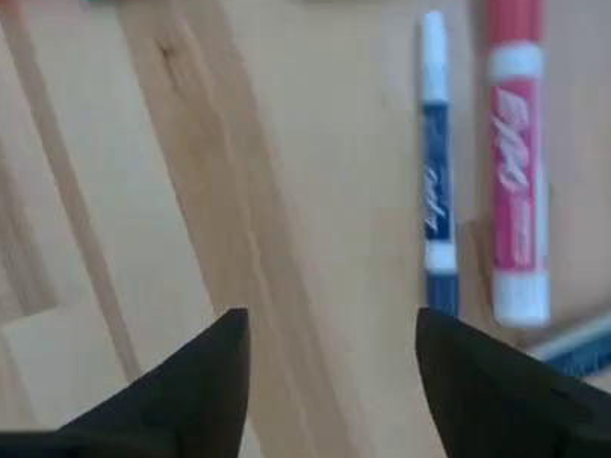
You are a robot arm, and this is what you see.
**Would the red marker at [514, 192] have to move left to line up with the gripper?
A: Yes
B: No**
A

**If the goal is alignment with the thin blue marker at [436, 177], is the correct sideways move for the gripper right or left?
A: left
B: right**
B

